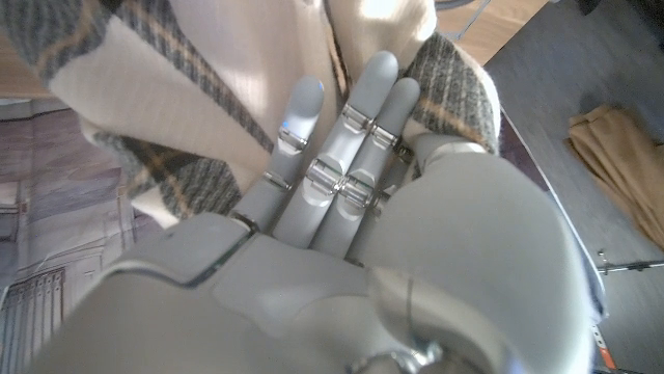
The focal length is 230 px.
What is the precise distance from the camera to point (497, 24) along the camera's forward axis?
27.31 inches

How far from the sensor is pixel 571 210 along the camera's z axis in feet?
5.167

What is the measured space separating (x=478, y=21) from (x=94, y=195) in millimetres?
1054

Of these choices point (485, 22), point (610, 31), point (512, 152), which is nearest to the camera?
point (485, 22)

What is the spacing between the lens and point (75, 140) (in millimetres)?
529

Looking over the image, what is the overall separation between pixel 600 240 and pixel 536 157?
608 millimetres

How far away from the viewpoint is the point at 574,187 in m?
1.542

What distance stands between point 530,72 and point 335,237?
7.368 feet

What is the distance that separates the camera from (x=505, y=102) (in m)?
1.814

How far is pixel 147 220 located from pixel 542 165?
7.433ft

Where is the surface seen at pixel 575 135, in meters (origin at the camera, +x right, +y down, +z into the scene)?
(1.493, -0.344, 1.440)

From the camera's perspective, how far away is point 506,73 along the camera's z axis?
1775 mm

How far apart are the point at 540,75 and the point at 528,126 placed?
1.043ft

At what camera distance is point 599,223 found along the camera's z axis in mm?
1463

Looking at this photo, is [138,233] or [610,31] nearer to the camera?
[138,233]

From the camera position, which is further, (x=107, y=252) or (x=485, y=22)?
(x=485, y=22)

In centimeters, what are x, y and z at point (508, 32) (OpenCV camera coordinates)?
(55.3, -48.0, 73.8)

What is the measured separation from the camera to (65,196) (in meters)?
0.489

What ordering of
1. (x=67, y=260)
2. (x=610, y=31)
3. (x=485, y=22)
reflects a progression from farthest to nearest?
(x=610, y=31) > (x=485, y=22) > (x=67, y=260)

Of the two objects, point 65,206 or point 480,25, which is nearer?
point 65,206

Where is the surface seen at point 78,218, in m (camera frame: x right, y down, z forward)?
(-0.535, 0.045, 0.478)

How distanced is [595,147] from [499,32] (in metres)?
1.199

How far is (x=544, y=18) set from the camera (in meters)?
1.552
